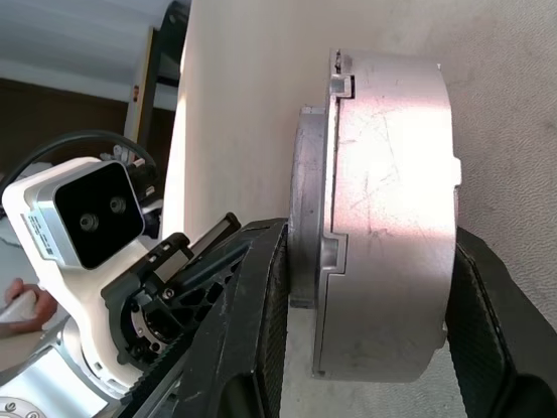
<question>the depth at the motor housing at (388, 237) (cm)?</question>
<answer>Approx. 7.6 cm</answer>
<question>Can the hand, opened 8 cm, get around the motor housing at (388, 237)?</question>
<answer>Yes</answer>
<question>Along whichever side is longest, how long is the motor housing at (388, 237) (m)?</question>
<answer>Approx. 0.072 m</answer>
